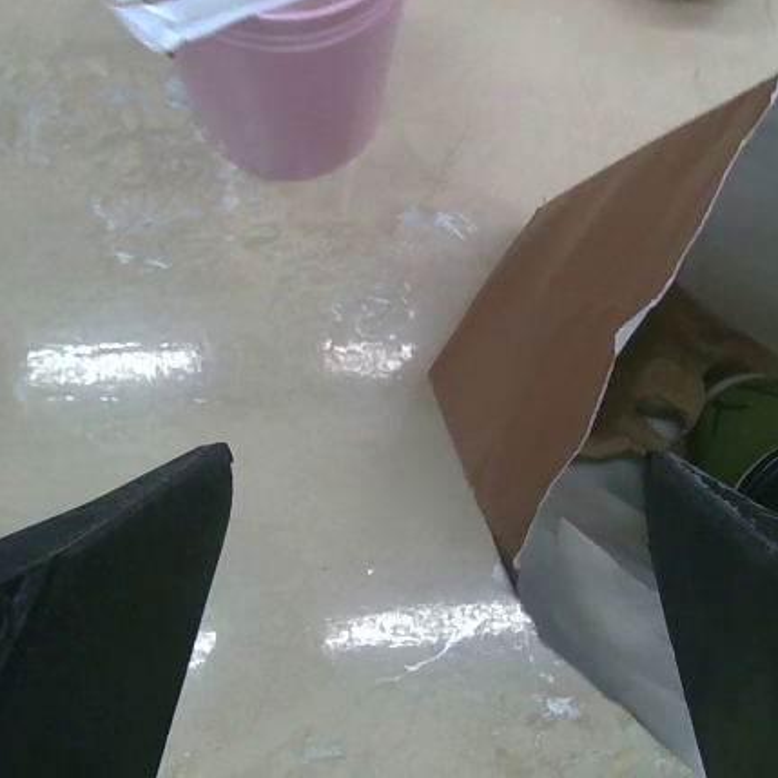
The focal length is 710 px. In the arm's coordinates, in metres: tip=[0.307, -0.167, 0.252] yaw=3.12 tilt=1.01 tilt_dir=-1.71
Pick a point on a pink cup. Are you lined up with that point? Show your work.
Pink cup: pixel (287, 87)
Where the gripper would land if it went straight down: (363, 463)
Error right in the image ≈ -0.042 m
Error up in the image ≈ 0.149 m
Image right, in the arm's axes = (cos(yaw), sin(yaw)) = (cos(3.12), sin(3.12)) = (-1.000, 0.022)
Image up, in the arm's axes = (-sin(yaw), cos(yaw)) = (-0.022, -1.000)
Move = error right × image right + error up × image up = -0.042 × (-1.000, 0.022) + 0.149 × (-0.022, -1.000) = (0.039, -0.150) m
Target = tip + move = (0.307, -0.167) + (0.039, -0.150) = (0.346, -0.317) m
Length of the move = √(0.039² + (-0.150)²) = 0.155 m
Lined up (within 0.02 m)? 0.155 ≥ 0.02, so no
